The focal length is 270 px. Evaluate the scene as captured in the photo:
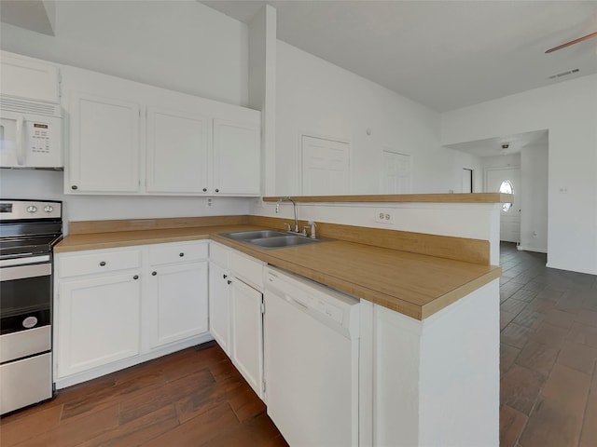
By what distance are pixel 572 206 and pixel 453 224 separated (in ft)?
16.1

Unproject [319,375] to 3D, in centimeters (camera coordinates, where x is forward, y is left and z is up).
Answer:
(101, -8, -57)

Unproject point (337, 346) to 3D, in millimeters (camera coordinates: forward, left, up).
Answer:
(916, -132, -422)

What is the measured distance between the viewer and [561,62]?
12.6 feet

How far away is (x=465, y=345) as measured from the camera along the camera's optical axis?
0.92m

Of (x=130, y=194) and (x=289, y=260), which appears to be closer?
(x=289, y=260)

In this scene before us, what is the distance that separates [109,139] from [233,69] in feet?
5.26

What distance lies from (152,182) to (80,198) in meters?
0.60

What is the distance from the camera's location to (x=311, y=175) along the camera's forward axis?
372cm

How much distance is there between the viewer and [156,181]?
2213 millimetres

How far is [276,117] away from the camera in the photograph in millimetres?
3344

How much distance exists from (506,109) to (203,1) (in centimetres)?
540

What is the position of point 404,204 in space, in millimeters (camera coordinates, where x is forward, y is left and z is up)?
(1433, -566, 102)

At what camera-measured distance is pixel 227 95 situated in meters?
2.92

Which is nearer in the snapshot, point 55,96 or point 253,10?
point 55,96

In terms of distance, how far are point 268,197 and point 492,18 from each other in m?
3.23

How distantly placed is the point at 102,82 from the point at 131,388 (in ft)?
7.00

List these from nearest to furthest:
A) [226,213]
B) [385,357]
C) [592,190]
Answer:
[385,357] → [226,213] → [592,190]

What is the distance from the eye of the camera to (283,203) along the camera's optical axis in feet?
7.97

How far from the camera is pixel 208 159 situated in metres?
2.44

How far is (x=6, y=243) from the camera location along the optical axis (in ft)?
5.46

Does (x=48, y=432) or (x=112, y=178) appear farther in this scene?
(x=112, y=178)

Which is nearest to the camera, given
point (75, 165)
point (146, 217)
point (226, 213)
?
point (75, 165)
